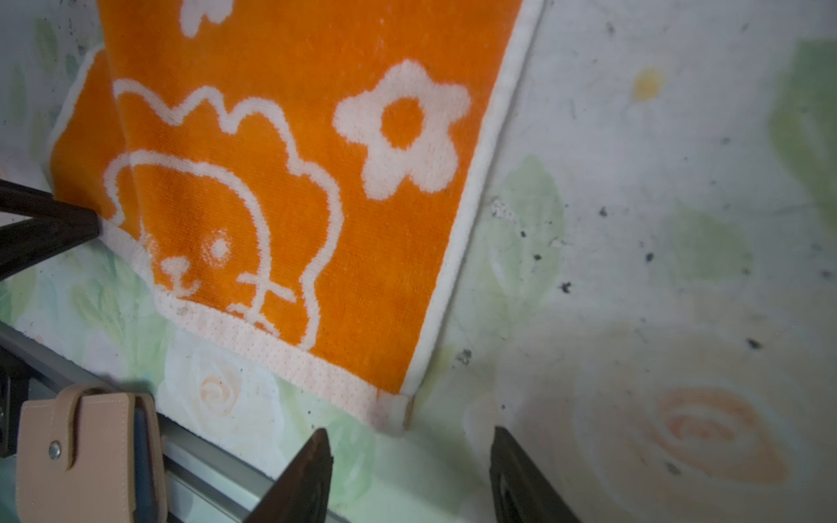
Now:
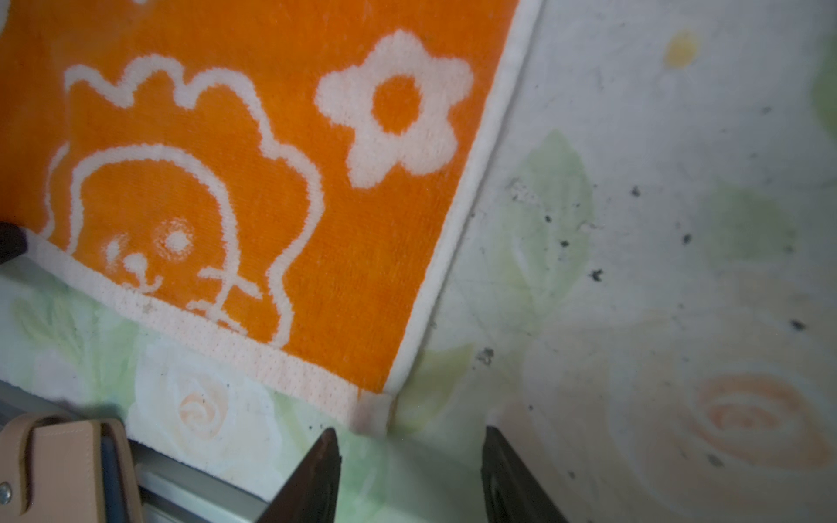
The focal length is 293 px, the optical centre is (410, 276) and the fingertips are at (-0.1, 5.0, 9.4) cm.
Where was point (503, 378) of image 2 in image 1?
[479, 378]
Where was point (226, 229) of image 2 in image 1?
[261, 238]
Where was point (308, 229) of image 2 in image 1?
[331, 238]
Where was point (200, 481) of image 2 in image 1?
[214, 454]
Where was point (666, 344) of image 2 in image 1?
[629, 355]
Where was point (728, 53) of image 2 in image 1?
[689, 89]
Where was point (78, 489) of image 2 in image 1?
[113, 451]
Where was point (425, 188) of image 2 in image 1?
[432, 200]
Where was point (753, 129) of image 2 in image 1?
[713, 159]
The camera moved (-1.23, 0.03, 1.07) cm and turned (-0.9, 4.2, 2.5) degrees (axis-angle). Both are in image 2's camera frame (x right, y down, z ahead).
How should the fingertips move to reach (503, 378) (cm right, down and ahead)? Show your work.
In image 1: (479, 378)
Lens distortion: small
With the camera's turn undone = (479, 378) rotated by (0.9, -4.2, -2.5) degrees = (461, 369)
Disparity in x = 461 - 503 = -42 px
Pixels from centre = 461 - 410 = 51 px
Depth = (focal length * move right - pixels from centre * move ahead) / disparity = (293 * (-1.23) - 51 * 1.07) / (-42) = (-360.39 - 54.57) / (-42) = -414.96 / (-42) = 9.9 cm
Right of the camera: about 3.1 cm
Down from the camera: about 3.2 cm
Offset = (right, down, depth) - fingertips = (3.1, 3.2, 9.9) - (-0.1, 5.0, 9.4) = (3.2, -1.8, 0.5) cm
Is that point where the fingertips would close? maybe
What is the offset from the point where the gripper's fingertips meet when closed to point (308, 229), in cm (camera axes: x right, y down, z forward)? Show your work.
In image 1: (331, 238)
Lens distortion: small
With the camera's turn undone = (331, 238) rotated by (0.9, -4.2, -2.5) degrees = (306, 236)
Disparity in y = 236 - 229 = 7 px, too small to triangulate
Depth: about 11.1 cm
Right of the camera = (x - centre x) * depth / focal length = (308 - 410) * 11.1 / 293 = -3.9 cm
Down from the camera = (y - centre y) * depth / focal length = (229 - 276) * 11.1 / 293 = -1.8 cm
Offset = (right, down, depth) - fingertips = (-3.9, -1.8, 11.1) - (-0.1, 5.0, 9.4) = (-3.8, -6.8, 1.7) cm
Is that point where the fingertips would close? no
